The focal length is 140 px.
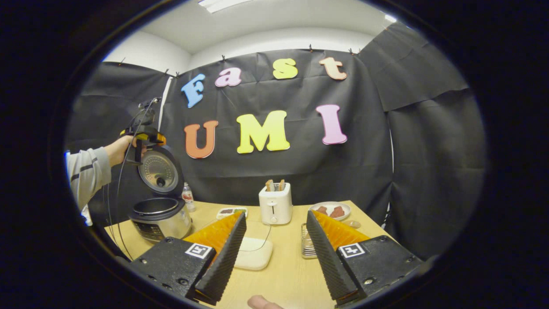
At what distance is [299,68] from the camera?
3.080ft

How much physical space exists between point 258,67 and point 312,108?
0.62 metres

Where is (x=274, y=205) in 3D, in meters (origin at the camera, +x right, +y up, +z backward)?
(0.000, -0.224, -0.519)

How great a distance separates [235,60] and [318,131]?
3.444 feet

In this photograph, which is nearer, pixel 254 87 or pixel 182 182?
pixel 182 182

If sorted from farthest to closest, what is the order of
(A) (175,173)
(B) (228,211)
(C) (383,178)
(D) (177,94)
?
(D) (177,94)
(C) (383,178)
(B) (228,211)
(A) (175,173)

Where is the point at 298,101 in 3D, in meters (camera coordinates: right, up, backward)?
(0.172, 0.430, -0.929)

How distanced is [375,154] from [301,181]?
56.3 cm

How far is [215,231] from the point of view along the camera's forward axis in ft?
0.32

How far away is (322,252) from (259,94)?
1.08 meters

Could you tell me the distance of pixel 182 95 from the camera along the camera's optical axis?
995 mm

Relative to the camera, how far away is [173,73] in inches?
41.61

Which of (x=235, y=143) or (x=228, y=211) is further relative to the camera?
(x=235, y=143)

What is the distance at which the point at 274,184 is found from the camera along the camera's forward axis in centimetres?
67.3

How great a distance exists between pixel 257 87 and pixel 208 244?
111.7cm

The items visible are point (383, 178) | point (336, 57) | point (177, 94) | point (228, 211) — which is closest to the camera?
point (228, 211)

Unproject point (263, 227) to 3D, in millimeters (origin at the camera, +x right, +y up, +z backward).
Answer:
(-43, -340, -512)

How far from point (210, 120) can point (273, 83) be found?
1.890 feet

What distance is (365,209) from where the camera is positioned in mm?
786

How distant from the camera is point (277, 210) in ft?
1.72

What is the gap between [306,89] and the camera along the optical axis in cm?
92.3

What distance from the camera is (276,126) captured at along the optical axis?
939mm

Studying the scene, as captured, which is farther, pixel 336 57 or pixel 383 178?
pixel 336 57
